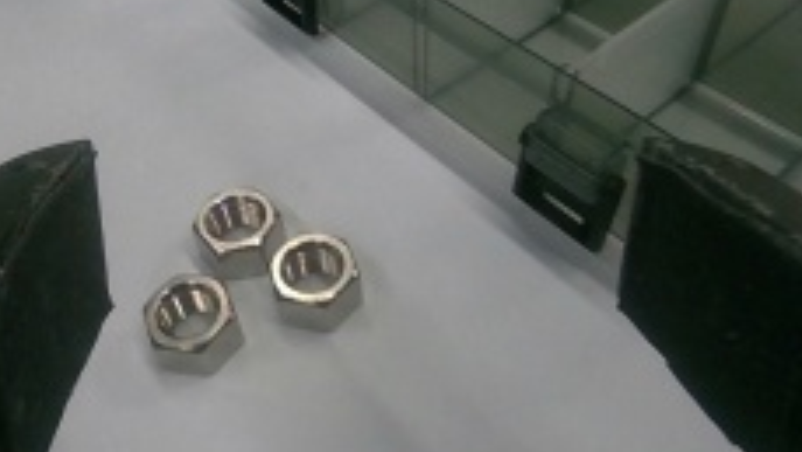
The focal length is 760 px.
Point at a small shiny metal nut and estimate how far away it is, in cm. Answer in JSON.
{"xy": [194, 334], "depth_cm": 18.7}
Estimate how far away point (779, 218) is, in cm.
7.8
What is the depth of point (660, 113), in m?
0.218
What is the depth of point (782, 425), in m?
0.076
